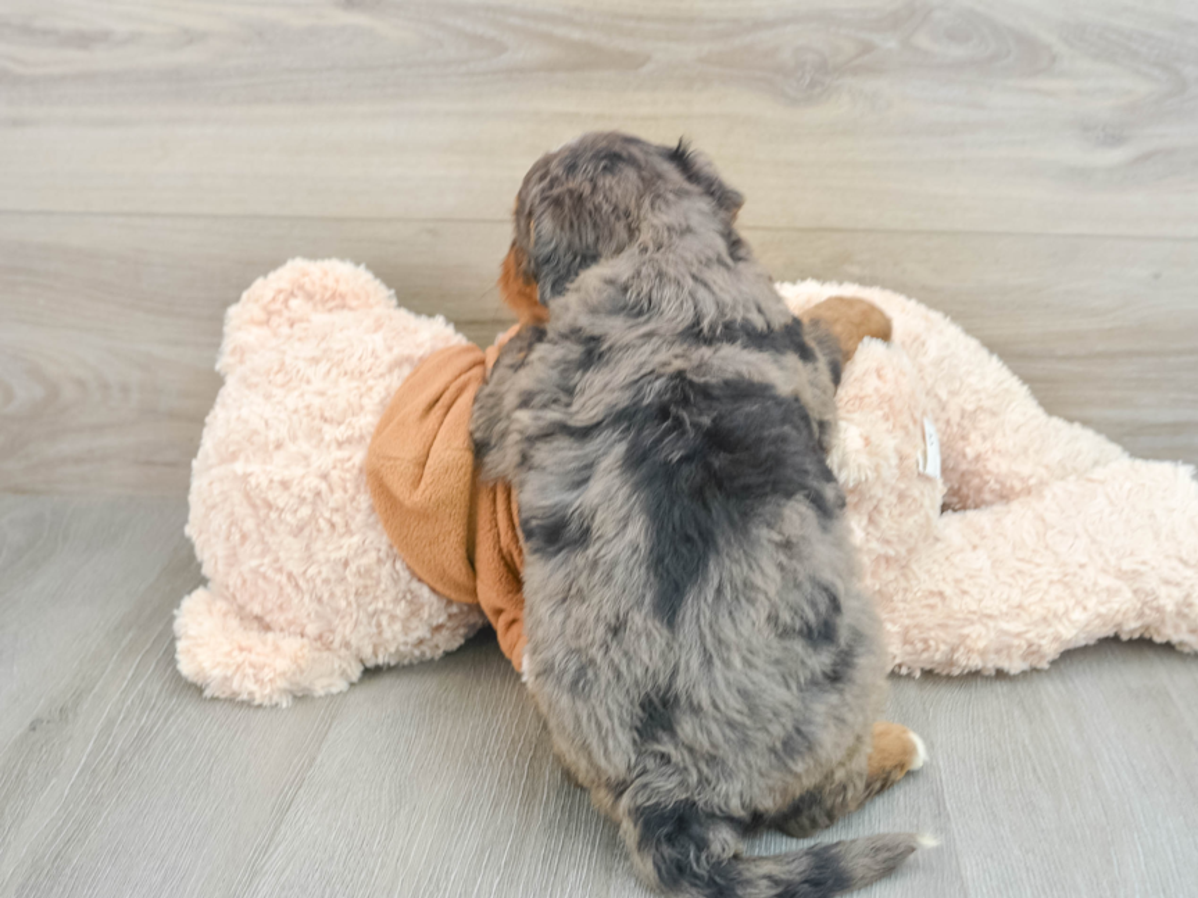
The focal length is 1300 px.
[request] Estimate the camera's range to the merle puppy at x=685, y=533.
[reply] Roughly 0.454 metres
